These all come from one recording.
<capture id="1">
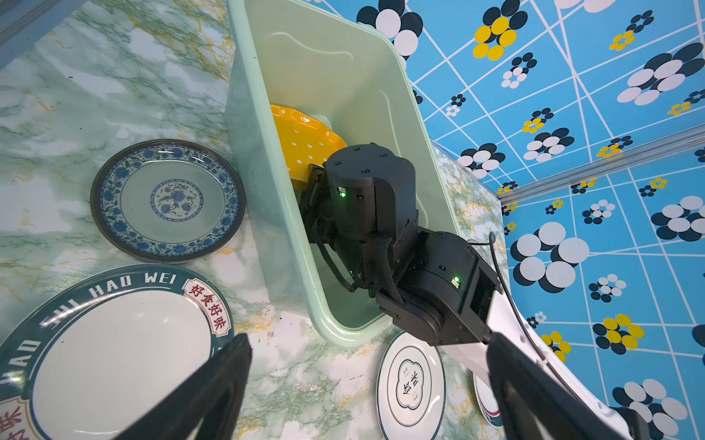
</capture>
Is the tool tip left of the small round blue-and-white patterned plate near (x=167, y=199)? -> no
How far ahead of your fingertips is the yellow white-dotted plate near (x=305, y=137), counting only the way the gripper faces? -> That'd be 39.6 centimeters.
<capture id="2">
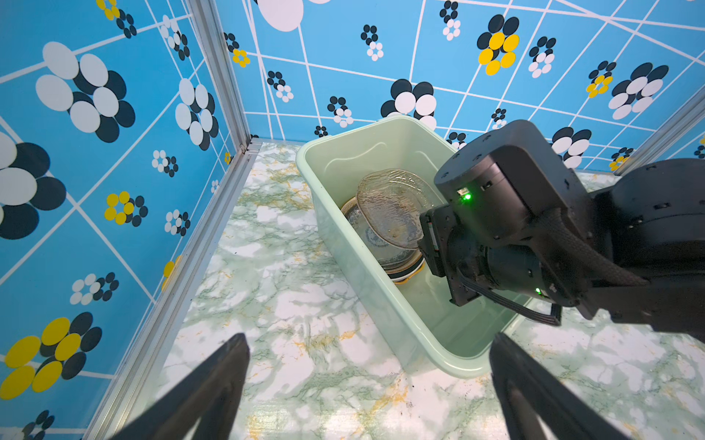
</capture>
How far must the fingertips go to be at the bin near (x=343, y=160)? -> roughly 38.8 centimeters
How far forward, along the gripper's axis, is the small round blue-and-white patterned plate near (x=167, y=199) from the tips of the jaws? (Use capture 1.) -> About 22.5 centimeters, forward only.
